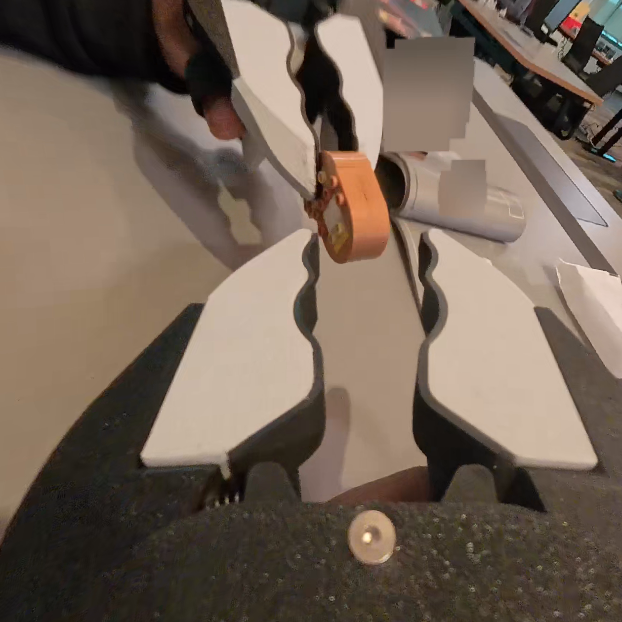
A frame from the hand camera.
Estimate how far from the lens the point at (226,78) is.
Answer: 176 mm
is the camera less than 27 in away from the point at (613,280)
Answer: Yes
